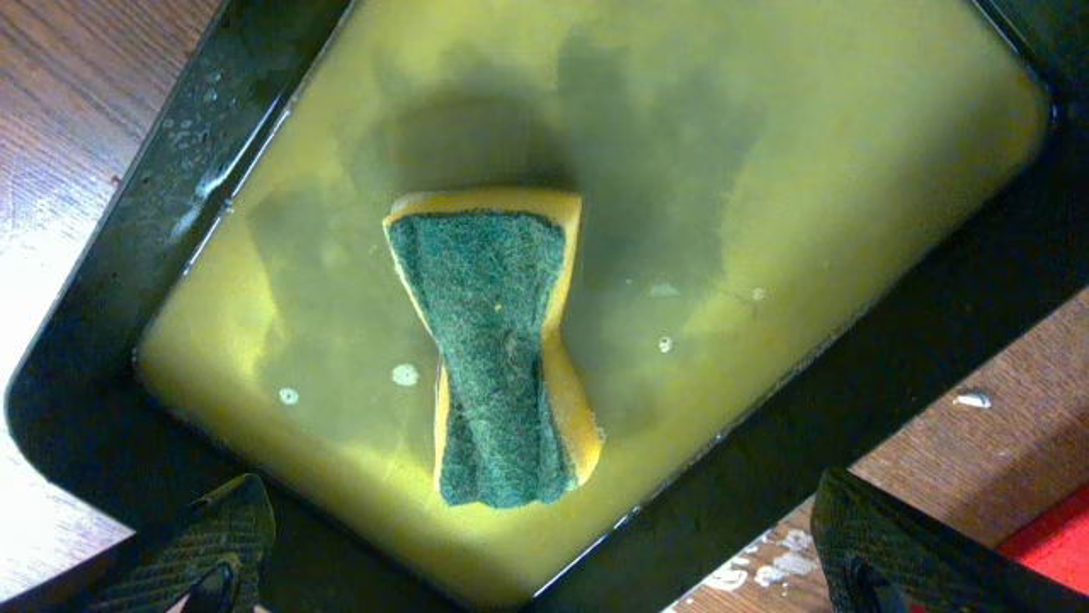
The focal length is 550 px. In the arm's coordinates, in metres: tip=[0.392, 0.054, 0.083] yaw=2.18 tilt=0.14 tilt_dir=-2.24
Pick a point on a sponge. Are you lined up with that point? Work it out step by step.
Sponge: pixel (482, 240)
Spot straight below the gripper: (550, 371)
Error right in the image ≈ -0.017 m
Error up in the image ≈ 0.035 m
Image right, in the arm's axes = (cos(yaw), sin(yaw)) = (cos(2.18), sin(2.18)) = (-0.572, 0.820)
Image up, in the arm's axes = (-sin(yaw), cos(yaw)) = (-0.820, -0.572)
Move = error right × image right + error up × image up = -0.017 × (-0.572, 0.820) + 0.035 × (-0.820, -0.572) = (-0.019, -0.034) m
Goal = tip + move = (0.392, 0.054) + (-0.019, -0.034) = (0.373, 0.020) m
Length of the move = √((-0.019)² + (-0.034)²) = 0.039 m
Lined up (within 0.02 m)? 0.039 ≥ 0.02, so no
